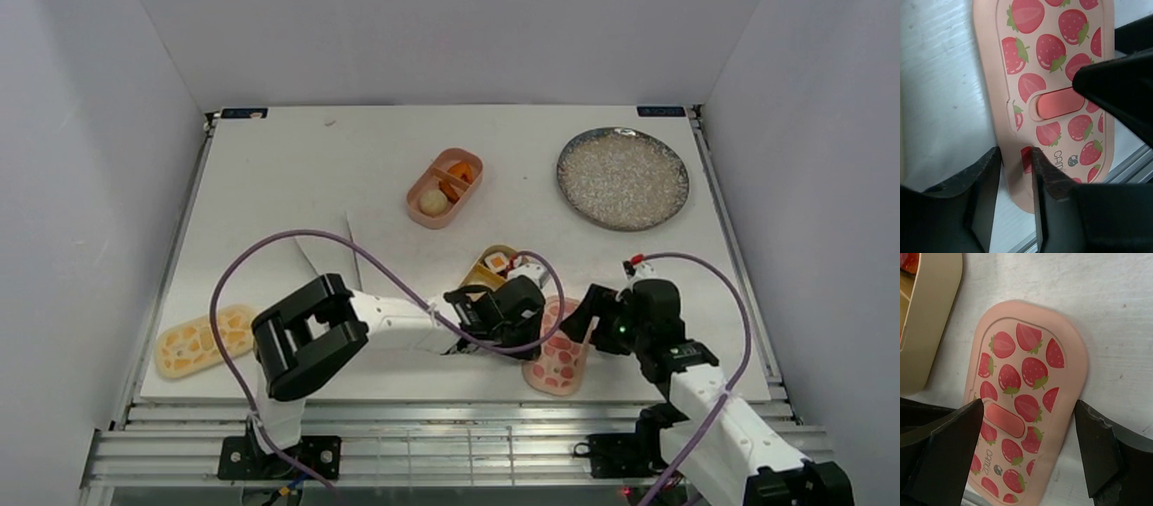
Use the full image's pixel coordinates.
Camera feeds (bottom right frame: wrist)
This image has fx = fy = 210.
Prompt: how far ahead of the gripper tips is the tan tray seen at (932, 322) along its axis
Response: 7.4 cm

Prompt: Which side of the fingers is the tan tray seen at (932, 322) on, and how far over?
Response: left: 8.7 cm

